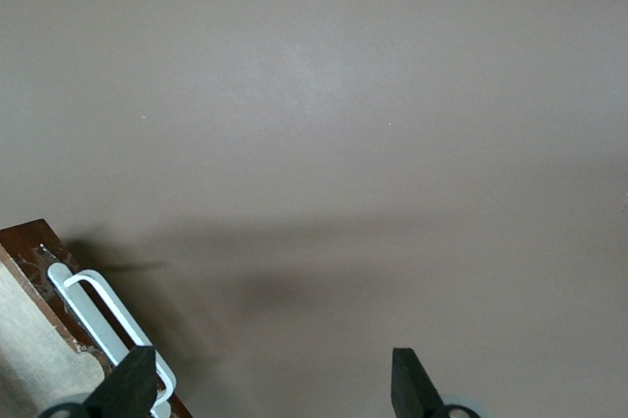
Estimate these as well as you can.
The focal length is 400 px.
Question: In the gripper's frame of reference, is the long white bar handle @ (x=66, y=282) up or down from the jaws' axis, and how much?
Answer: The up/down offset of the long white bar handle @ (x=66, y=282) from the tool axis, in the end effector's frame, is 0.065 meters down.

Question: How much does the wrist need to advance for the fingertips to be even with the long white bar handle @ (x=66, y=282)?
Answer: To be level with the long white bar handle @ (x=66, y=282), the gripper must still advance 0.236 meters.

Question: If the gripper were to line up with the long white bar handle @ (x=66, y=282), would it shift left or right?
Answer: For alignment with the long white bar handle @ (x=66, y=282), the direction of travel is left.

